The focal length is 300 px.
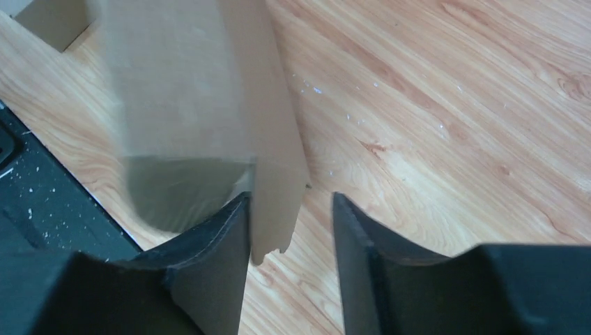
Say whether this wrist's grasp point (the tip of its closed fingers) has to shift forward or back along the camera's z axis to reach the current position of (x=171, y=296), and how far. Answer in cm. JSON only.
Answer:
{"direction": "back", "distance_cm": 9.3}

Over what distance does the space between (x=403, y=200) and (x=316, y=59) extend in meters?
0.151

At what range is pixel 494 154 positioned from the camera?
256 mm

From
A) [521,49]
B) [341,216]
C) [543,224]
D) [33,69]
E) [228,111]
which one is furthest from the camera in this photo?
[33,69]

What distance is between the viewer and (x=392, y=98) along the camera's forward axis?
27.2cm

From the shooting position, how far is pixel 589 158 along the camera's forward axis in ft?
0.822

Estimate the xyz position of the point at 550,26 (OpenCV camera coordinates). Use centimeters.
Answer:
(23.8, -12.8, 27.3)

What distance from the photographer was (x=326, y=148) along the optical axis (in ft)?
0.878

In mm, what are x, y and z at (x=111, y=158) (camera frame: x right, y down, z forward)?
(-171, -7, 279)

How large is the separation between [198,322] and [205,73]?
0.121 metres

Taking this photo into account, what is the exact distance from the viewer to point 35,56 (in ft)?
1.001

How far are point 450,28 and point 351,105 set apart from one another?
0.121m

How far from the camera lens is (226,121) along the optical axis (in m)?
0.147

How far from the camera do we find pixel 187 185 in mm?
134

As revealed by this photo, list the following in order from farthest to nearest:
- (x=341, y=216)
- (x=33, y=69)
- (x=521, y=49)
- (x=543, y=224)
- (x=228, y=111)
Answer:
(x=33, y=69), (x=521, y=49), (x=543, y=224), (x=228, y=111), (x=341, y=216)

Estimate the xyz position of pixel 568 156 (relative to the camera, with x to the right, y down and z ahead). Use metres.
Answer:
(0.235, -0.008, 0.252)

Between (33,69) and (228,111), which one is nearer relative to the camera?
(228,111)

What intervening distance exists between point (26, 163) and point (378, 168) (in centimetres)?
32.9

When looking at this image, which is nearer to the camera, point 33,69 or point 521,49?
point 521,49

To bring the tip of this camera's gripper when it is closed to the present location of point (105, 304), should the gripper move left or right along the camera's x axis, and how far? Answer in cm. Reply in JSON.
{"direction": "left", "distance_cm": 2.1}

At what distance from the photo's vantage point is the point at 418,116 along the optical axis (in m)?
0.267

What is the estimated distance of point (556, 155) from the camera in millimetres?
253

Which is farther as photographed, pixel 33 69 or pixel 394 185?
pixel 33 69

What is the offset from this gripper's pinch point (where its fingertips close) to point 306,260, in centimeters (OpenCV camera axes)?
(1.8, 6.2, 10.2)

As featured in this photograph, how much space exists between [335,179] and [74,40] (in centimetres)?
30.0

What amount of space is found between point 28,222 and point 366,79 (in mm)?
337

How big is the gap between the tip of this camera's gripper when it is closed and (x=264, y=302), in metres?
0.138
